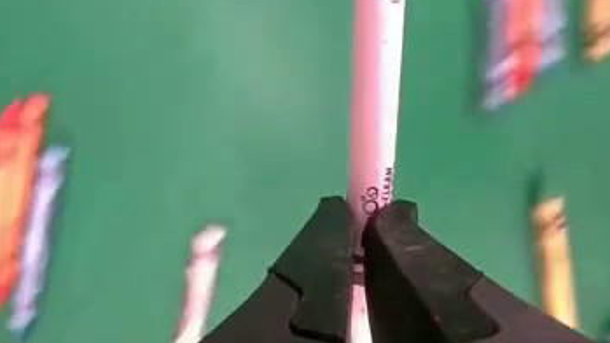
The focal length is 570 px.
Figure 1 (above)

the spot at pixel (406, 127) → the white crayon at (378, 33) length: 14 cm
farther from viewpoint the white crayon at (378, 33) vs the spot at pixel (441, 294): the white crayon at (378, 33)
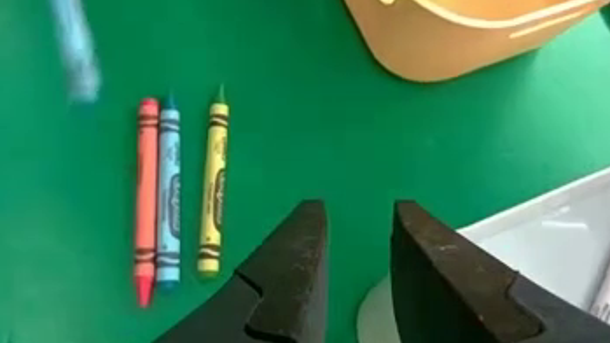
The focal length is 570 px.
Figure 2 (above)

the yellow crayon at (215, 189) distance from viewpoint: 25 cm
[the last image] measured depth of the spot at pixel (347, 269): 26 cm
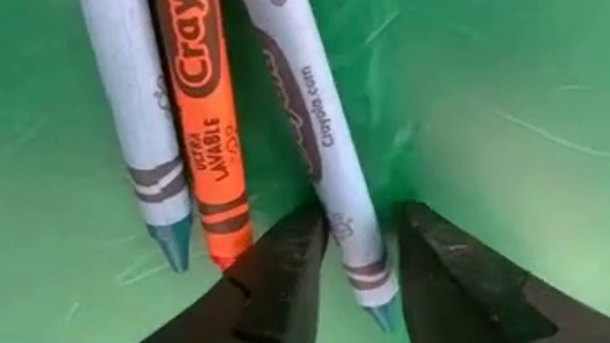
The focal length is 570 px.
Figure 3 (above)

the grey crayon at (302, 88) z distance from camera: 9 cm
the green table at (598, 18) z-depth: 10 cm
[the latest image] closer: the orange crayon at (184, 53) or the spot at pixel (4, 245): the orange crayon at (184, 53)
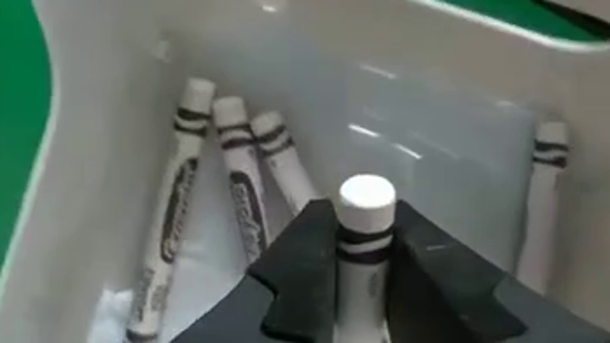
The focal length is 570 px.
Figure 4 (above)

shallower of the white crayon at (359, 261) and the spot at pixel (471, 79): the white crayon at (359, 261)
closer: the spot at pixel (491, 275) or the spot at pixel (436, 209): the spot at pixel (491, 275)
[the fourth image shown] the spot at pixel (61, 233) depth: 12 cm
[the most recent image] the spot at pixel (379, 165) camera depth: 16 cm
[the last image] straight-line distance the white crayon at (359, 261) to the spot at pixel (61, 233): 7 cm
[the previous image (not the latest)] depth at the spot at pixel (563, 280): 13 cm
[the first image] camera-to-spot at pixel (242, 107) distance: 24 cm
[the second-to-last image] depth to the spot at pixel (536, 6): 9 cm
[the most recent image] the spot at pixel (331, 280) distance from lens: 8 cm
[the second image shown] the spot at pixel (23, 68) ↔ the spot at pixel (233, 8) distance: 10 cm
